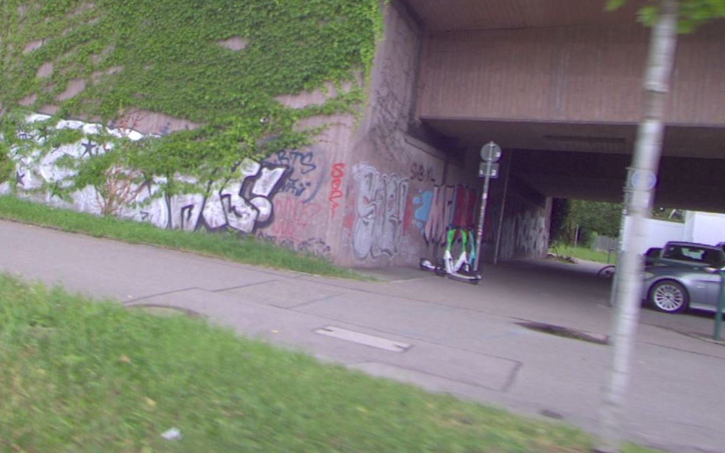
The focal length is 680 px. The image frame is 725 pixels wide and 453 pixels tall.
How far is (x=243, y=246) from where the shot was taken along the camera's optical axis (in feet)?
42.0

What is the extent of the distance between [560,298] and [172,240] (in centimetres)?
786

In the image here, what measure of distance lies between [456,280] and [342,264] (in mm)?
3263

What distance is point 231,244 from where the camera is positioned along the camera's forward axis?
12.9 meters

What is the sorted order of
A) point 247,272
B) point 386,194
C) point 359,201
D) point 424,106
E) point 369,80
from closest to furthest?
point 247,272, point 369,80, point 359,201, point 386,194, point 424,106

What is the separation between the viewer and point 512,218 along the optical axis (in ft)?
96.4

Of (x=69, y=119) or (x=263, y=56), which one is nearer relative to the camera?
(x=263, y=56)

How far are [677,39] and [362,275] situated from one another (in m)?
9.08

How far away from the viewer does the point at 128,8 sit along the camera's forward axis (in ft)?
47.1

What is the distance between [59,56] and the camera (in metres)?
15.1

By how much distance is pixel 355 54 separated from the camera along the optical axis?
41.3 ft

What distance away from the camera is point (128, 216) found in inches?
566

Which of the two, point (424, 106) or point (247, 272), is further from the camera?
point (424, 106)

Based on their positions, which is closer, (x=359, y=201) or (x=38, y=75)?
(x=359, y=201)

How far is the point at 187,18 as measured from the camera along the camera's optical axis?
45.6 feet

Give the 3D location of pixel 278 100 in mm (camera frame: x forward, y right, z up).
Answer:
(13180, -1669, 2390)

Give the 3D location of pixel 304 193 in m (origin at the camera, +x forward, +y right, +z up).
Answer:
(13.01, -1.13, 0.61)

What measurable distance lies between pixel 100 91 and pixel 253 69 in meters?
3.99

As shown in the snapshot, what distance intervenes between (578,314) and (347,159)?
15.3 ft

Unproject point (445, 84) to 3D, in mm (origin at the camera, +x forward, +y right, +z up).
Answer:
(15855, 1848, 3146)

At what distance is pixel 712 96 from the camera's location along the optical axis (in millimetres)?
14102

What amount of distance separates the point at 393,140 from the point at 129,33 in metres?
6.27

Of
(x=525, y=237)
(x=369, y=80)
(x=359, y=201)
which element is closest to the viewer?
(x=369, y=80)
